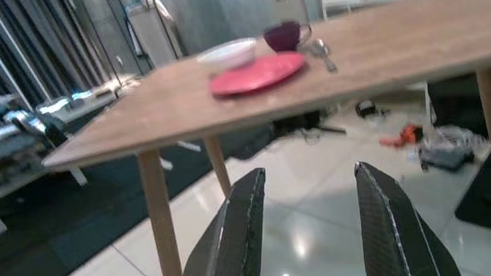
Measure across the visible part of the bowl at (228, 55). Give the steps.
Physical size ≈ 13.4 cm
Endpoints: (202, 65), (254, 47)
Size in the image = sqrt((254 - 202)^2 + (65 - 47)^2) = 55 px
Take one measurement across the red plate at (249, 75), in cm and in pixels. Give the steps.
Physical size ≈ 20.9 cm
Endpoints: (210, 89), (303, 58)
Size in the image = sqrt((303 - 210)^2 + (89 - 58)^2) = 98 px
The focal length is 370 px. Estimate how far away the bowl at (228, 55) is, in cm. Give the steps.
Distance from the camera = focal length * physical size / size in the image = 370 * 13.4 / 55 = 90.1 cm
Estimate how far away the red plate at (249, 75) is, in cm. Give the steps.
Distance from the camera = focal length * physical size / size in the image = 370 * 20.9 / 98 = 78.9 cm
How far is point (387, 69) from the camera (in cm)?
63.2
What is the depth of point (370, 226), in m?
0.090
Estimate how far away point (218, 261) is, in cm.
7.1
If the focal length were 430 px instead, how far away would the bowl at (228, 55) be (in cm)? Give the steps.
Distance from the camera = focal length * physical size / size in the image = 430 * 13.4 / 55 = 104.8 cm
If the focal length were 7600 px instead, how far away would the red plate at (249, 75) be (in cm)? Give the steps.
Distance from the camera = focal length * physical size / size in the image = 7600 * 20.9 / 98 = 1620.8 cm
